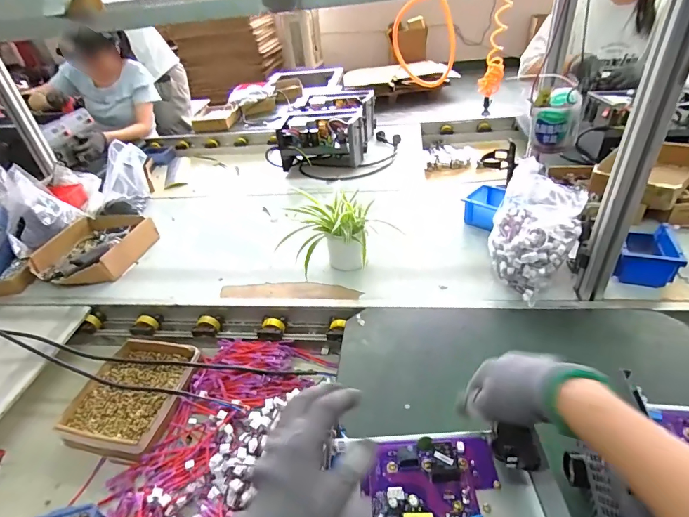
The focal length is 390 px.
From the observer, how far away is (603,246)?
68.0 cm

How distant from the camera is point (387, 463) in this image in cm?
40.4

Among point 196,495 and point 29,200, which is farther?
point 29,200

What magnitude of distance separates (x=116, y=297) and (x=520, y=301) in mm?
908

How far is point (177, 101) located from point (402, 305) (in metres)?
2.073

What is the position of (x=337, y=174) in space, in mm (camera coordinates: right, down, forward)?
(-25, -292, 1361)

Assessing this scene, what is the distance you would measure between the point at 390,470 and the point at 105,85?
206.0 centimetres

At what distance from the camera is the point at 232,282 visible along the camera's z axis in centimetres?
92.0

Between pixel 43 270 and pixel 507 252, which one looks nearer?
pixel 507 252

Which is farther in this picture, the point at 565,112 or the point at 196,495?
the point at 196,495

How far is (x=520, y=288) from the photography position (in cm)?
77.8

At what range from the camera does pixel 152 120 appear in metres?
1.971

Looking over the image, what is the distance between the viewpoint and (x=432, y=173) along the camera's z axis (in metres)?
1.433

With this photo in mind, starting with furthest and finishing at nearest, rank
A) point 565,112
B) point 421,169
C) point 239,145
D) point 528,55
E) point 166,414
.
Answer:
point 239,145
point 528,55
point 421,169
point 166,414
point 565,112

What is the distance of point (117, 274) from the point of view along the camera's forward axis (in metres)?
0.981

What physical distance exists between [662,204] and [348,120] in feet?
2.878

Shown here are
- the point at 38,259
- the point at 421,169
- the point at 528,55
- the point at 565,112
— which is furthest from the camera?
the point at 528,55

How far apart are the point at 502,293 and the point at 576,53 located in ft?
4.035

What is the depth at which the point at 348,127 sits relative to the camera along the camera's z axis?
126.9 centimetres

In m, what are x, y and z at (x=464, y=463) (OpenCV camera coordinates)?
(0.120, 0.205, 0.393)

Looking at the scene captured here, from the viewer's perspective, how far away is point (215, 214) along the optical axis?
1216 mm

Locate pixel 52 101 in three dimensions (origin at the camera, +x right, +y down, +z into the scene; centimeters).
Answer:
(-127.9, -68.7, 171.6)

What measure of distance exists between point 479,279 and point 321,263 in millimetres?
360
